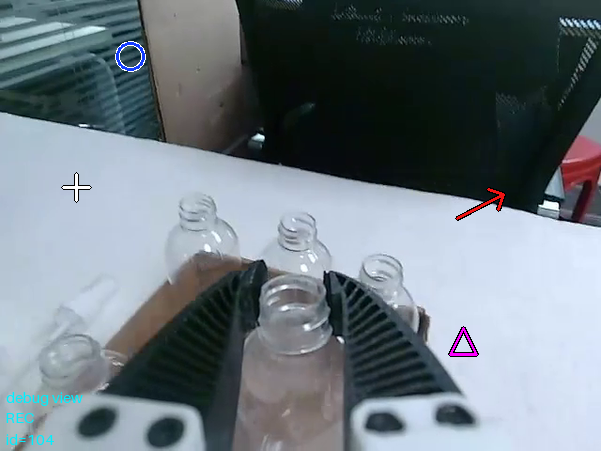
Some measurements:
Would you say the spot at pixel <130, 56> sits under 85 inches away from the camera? Yes.
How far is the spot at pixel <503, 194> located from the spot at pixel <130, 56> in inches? 35.1
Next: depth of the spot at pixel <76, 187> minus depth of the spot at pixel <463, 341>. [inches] 8.2
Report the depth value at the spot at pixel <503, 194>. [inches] 21.9
